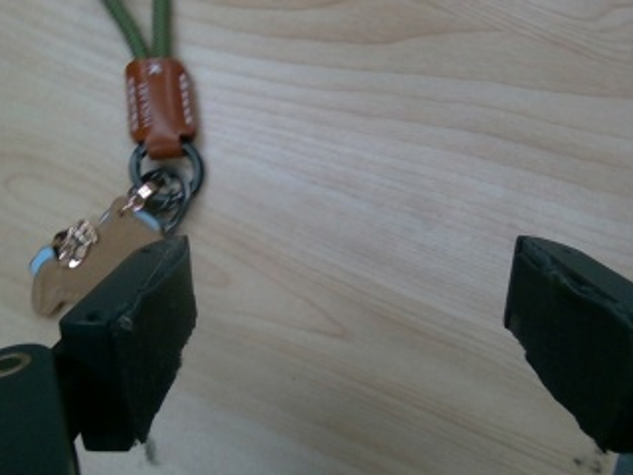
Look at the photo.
| the surface at x=317, y=420 depth value | 0.156 m |
| the surface at x=145, y=64 camera distance | 0.166 m |
| the surface at x=487, y=200 depth estimate | 0.163 m |
| the surface at x=353, y=380 depth value | 0.157 m |
| range the surface at x=576, y=155 to the surface at x=610, y=139 | 0.014 m |
